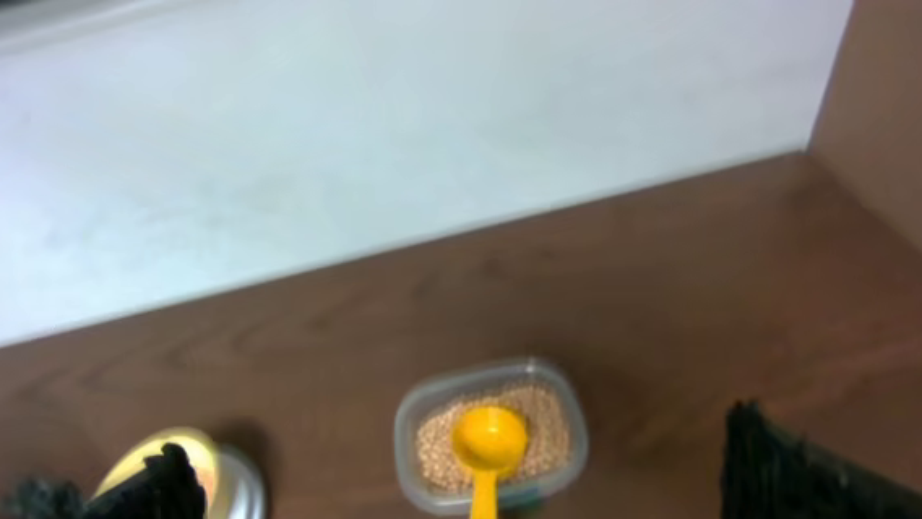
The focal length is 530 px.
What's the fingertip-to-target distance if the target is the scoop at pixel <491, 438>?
15.1 in

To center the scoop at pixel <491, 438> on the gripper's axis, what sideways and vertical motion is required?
right 1.6 in, then down 9.5 in

